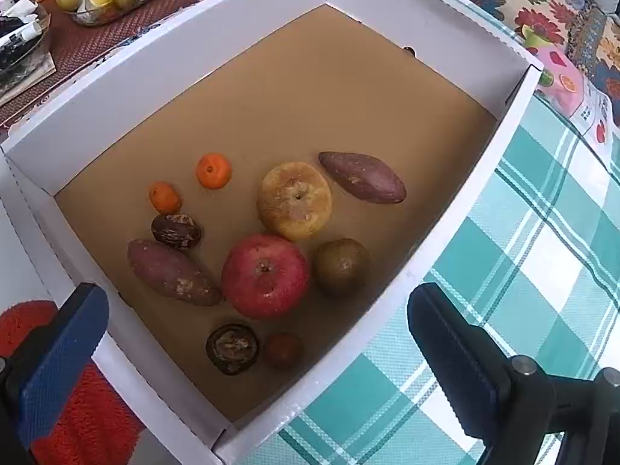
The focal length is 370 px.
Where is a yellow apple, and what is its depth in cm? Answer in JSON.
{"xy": [294, 199], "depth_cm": 29.7}
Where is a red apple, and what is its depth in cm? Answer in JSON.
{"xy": [265, 276], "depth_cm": 26.7}
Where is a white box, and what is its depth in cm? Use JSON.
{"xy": [190, 418], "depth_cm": 19.5}
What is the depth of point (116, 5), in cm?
57.5
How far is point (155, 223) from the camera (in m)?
0.31
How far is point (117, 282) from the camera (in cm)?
31.4
